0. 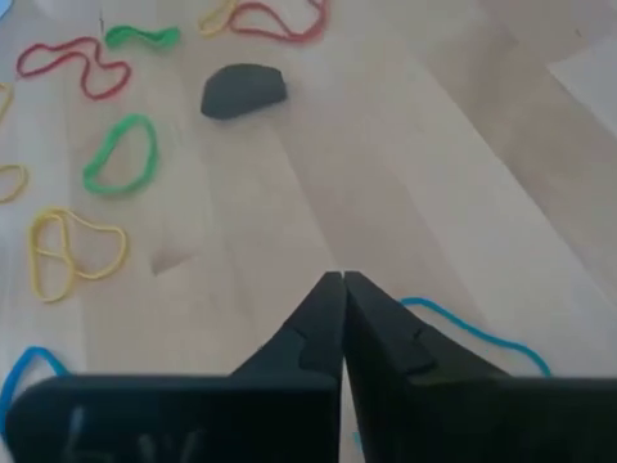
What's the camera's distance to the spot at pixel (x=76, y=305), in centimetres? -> The z-distance from the camera to the spot at pixel (x=76, y=305) is 23.3 centimetres.
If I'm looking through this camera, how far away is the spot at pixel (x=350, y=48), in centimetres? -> The estimated depth of the spot at pixel (x=350, y=48) from the camera is 26.0 centimetres.
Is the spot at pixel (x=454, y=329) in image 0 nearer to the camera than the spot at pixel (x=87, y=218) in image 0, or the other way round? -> Depth-wise, of the spot at pixel (x=87, y=218) in image 0 and the spot at pixel (x=454, y=329) in image 0, the nearer is the spot at pixel (x=454, y=329) in image 0.
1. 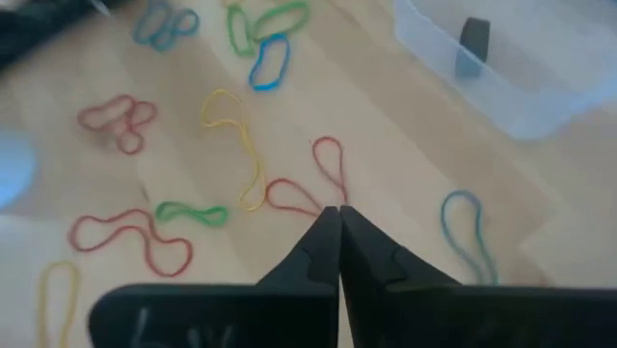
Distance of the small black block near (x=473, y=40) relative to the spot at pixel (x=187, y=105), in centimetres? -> Between the spot at pixel (x=187, y=105) and the small black block near (x=473, y=40), the distance is 30.1 centimetres.
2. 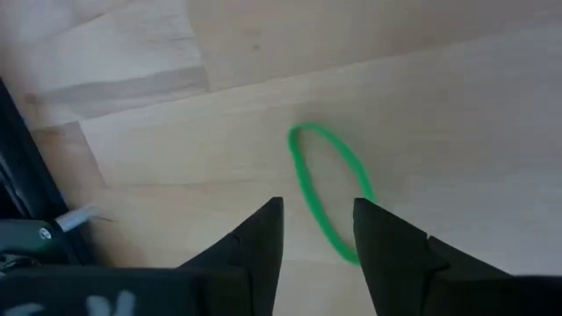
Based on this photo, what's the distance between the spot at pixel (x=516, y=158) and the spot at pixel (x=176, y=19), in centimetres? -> Measured in 3D, the distance from the spot at pixel (x=516, y=158) to the spot at pixel (x=176, y=19) is 14.9 centimetres.
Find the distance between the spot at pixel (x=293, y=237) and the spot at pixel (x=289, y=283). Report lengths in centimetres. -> The real-world distance between the spot at pixel (x=293, y=237) and the spot at pixel (x=289, y=283) is approximately 3.3 centimetres.
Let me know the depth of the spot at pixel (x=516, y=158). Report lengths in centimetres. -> The image puts the spot at pixel (x=516, y=158) at a depth of 10.1 centimetres.
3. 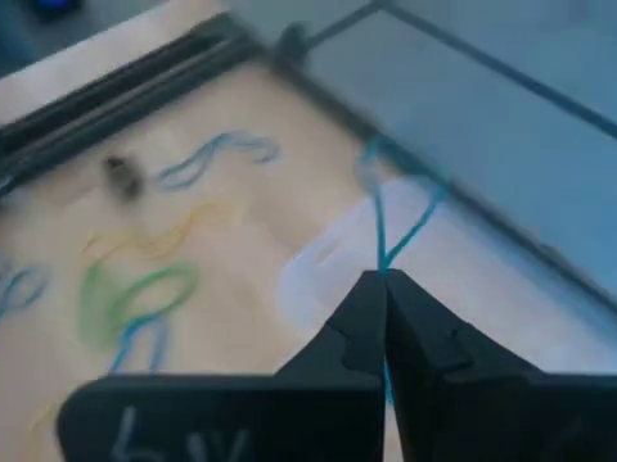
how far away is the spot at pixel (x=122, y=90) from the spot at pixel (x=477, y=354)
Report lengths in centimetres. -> From the spot at pixel (x=477, y=354) to the spot at pixel (x=122, y=90) it is 52.4 centimetres.
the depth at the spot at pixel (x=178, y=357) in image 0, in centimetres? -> The spot at pixel (x=178, y=357) in image 0 sits 20.3 centimetres from the camera.
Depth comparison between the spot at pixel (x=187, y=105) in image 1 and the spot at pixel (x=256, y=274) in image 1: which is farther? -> Seen from the camera, of the spot at pixel (x=187, y=105) in image 1 and the spot at pixel (x=256, y=274) in image 1 the further one is the spot at pixel (x=187, y=105) in image 1.
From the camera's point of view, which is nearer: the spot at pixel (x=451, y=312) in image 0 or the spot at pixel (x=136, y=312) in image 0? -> Between the spot at pixel (x=451, y=312) in image 0 and the spot at pixel (x=136, y=312) in image 0, the lens is nearest to the spot at pixel (x=451, y=312) in image 0.
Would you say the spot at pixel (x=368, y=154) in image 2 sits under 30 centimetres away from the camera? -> Yes
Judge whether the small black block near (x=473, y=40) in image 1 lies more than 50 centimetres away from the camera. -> No
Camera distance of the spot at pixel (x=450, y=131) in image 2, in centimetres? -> The estimated depth of the spot at pixel (x=450, y=131) in image 2 from the camera is 10.6 centimetres.
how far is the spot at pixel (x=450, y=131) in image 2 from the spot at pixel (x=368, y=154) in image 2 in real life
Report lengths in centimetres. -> The 3D distance between the spot at pixel (x=368, y=154) in image 2 and the spot at pixel (x=450, y=131) in image 2 comes to 3.1 centimetres.
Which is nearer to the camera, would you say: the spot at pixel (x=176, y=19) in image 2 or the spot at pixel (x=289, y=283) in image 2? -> Comparing the spot at pixel (x=176, y=19) in image 2 and the spot at pixel (x=289, y=283) in image 2, the smaller distance from the camera belongs to the spot at pixel (x=176, y=19) in image 2.
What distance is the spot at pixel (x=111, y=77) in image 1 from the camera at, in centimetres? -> The distance from the camera to the spot at pixel (x=111, y=77) in image 1 is 38.1 centimetres.
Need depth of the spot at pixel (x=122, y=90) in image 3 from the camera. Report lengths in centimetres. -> The depth of the spot at pixel (x=122, y=90) in image 3 is 49.3 centimetres.
